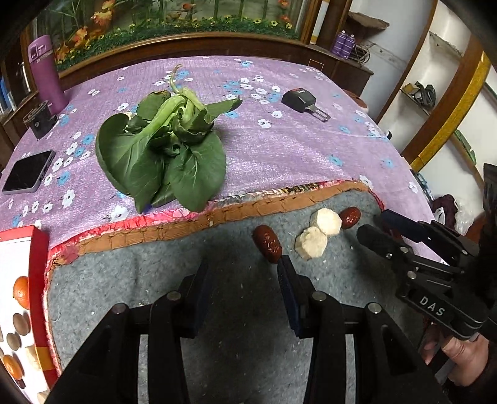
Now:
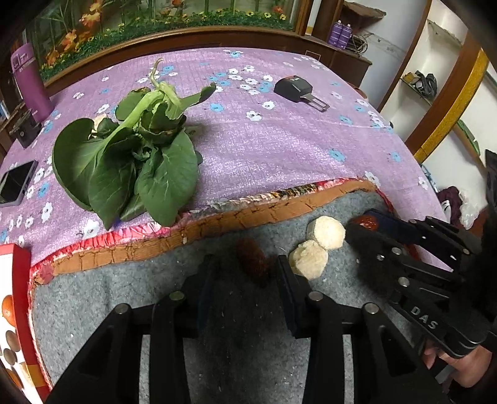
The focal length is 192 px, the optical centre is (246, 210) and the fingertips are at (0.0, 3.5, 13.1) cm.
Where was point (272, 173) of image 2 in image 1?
[282, 173]
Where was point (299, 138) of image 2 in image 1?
[303, 145]
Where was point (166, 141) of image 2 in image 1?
[198, 140]
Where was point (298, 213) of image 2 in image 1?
[303, 205]
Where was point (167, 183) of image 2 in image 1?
[195, 176]
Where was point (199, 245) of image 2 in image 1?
[223, 228]
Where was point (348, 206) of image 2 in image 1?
[344, 202]
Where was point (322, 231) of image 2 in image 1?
[323, 220]
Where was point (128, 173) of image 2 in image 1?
[161, 165]
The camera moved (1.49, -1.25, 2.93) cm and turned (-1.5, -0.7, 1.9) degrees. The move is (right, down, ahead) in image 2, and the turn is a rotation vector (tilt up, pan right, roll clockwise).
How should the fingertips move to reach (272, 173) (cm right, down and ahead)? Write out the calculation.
Match in image 1: (282, 173)
Lens distortion: small
Corrected for the turn = (282, 173) rotated by (1.5, 0.7, -1.9) degrees = (283, 166)
Disparity in x = 283 - 272 = 11 px
Pixels from centre = 283 - 246 = 37 px
Depth = (focal length * move right - pixels from centre * move ahead) / disparity = (192 * 1.49 - 37 * 2.93) / 11 = (286.08 - 108.41) / 11 = 177.67 / 11 = 16.2 cm
Right of the camera = (x - centre x) * depth / focal length = (272 - 246) * 16.2 / 192 = 2.2 cm
Down from the camera = (y - centre y) * depth / focal length = (173 - 210) * 16.2 / 192 = -3.1 cm
Offset = (right, down, depth) - fingertips = (2.2, -3.1, 16.2) - (0.0, 3.5, 13.1) = (2.2, -6.6, 3.1) cm
Between the fingers? no
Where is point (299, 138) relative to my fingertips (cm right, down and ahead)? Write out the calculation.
Match in image 1: (303, 145)
Lens distortion: small
Corrected for the turn = (303, 145) rotated by (1.5, 0.7, -1.9) degrees = (304, 137)
Disparity in x = 304 - 299 = 5 px, too small to triangulate
Estimated depth ≈ 19.5 cm
Right of the camera ≈ 5.8 cm
Down from the camera ≈ -7.9 cm
Offset = (right, down, depth) - fingertips = (5.8, -7.9, 19.5) - (0.0, 3.5, 13.1) = (5.8, -11.4, 6.4) cm
Between the fingers? no
